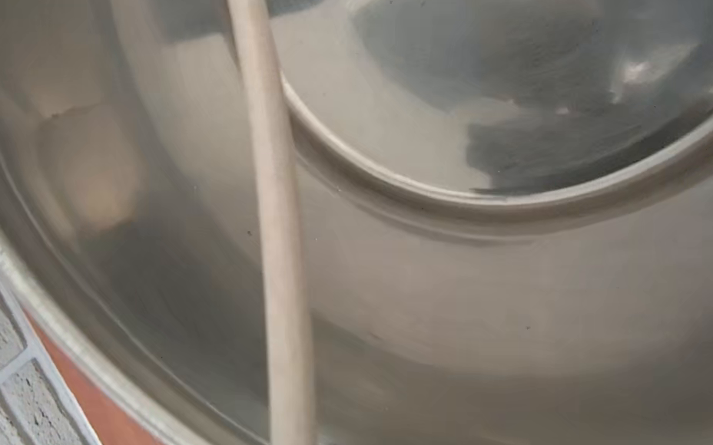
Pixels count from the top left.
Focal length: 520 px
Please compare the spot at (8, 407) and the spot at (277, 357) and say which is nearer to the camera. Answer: spot at (277, 357)
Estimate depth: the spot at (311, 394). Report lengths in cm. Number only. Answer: 7.8
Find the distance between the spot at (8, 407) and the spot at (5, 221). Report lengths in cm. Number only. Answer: 46.0
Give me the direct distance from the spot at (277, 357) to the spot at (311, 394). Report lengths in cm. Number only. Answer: 0.7
